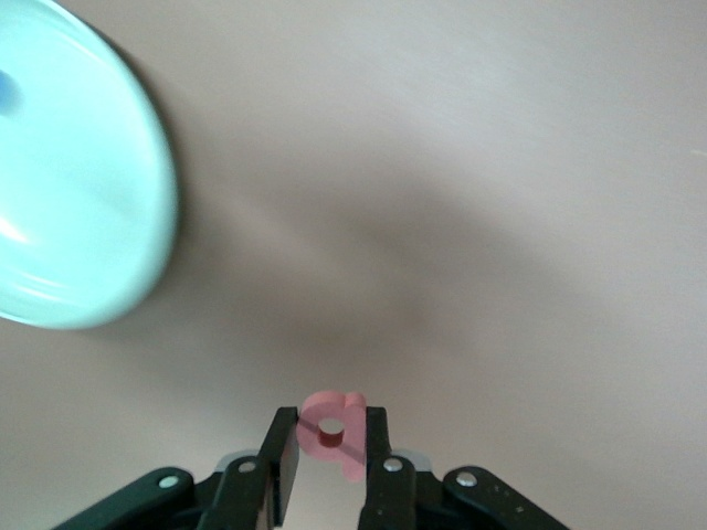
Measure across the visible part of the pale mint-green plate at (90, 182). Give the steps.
Actual span ~ 17.8 cm
Opposite edges: (88, 28), (88, 326)
Apparent span = 326 - 28 = 298 px
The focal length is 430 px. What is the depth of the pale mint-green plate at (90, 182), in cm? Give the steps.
Distance from the camera = focal length * actual span / apparent span = 430 * 17.8 / 298 = 25.7 cm
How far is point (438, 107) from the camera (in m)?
0.23
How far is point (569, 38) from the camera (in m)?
0.21
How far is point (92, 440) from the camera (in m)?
0.34
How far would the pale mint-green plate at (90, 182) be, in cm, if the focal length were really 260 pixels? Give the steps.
Distance from the camera = focal length * actual span / apparent span = 260 * 17.8 / 298 = 15.5 cm
